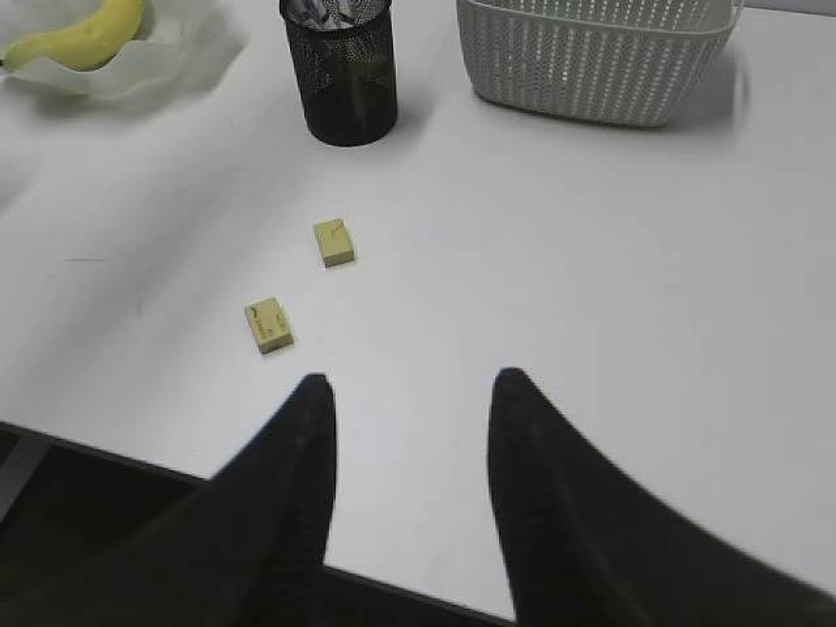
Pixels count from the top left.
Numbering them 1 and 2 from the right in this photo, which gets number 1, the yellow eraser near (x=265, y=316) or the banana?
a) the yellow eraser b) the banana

a

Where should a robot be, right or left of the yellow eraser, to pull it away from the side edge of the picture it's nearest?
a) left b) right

b

